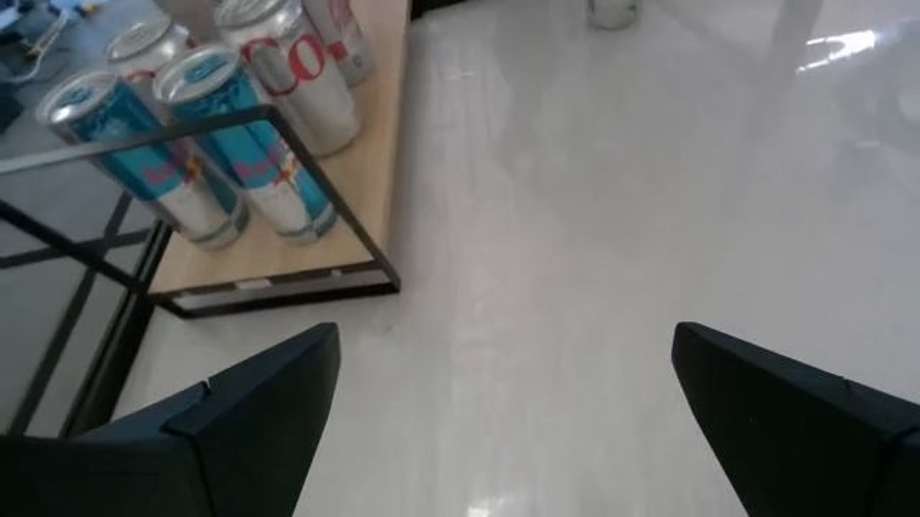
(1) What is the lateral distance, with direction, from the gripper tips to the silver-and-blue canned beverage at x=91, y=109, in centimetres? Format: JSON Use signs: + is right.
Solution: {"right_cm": -23}
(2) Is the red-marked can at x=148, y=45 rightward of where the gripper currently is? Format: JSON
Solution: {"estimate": false}
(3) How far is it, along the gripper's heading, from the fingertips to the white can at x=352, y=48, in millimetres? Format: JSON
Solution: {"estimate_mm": 369}
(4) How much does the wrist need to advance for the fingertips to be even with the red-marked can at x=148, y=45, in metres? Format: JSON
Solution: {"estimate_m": 0.26}
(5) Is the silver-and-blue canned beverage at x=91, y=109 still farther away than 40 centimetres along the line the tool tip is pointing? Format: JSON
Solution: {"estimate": false}
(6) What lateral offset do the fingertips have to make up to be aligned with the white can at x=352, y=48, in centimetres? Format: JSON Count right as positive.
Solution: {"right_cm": -11}
